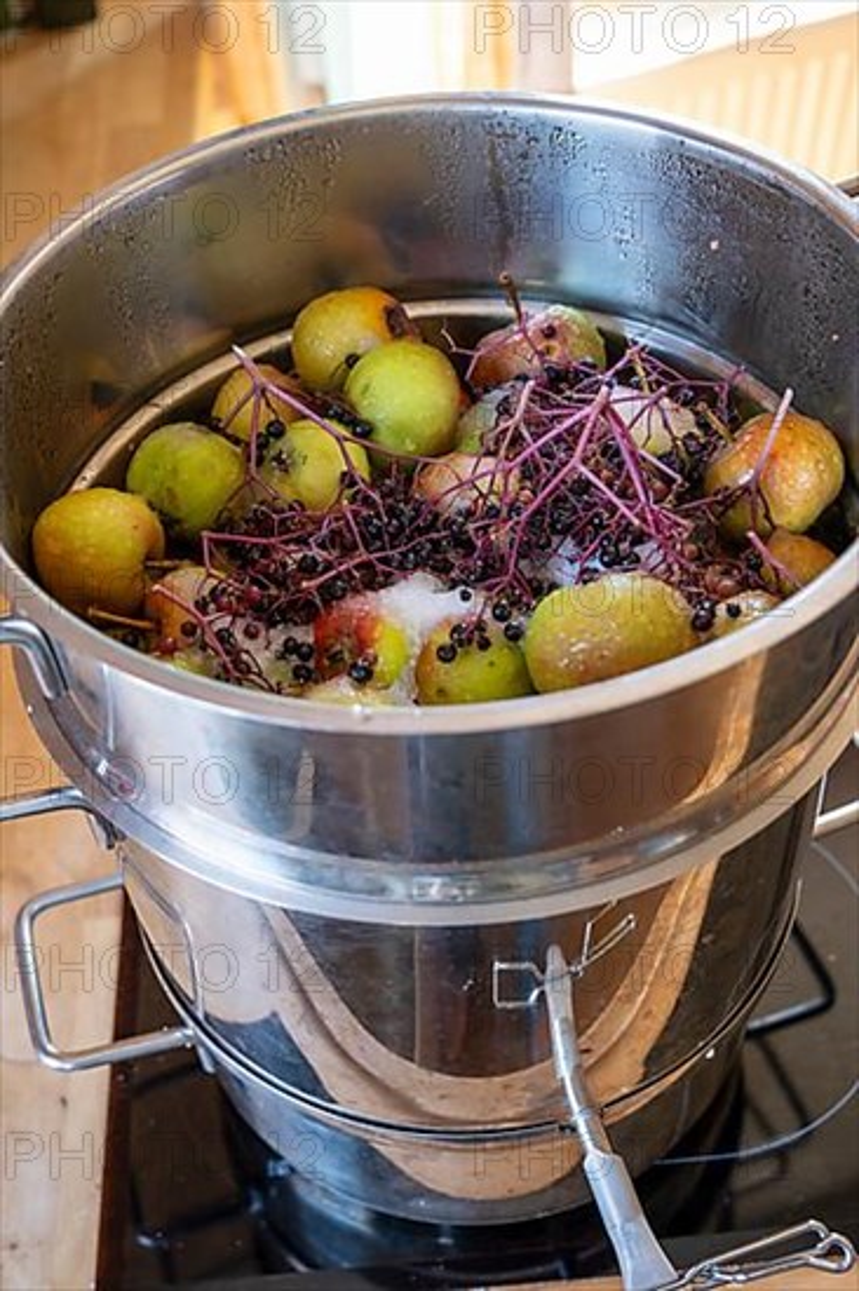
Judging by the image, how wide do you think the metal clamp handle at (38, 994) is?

roughly 3.1 inches

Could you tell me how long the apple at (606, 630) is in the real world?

roughly 2.3 inches

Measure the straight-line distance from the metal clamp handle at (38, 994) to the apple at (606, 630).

roughly 13.1 inches

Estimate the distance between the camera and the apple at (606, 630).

roughly 31.7 inches

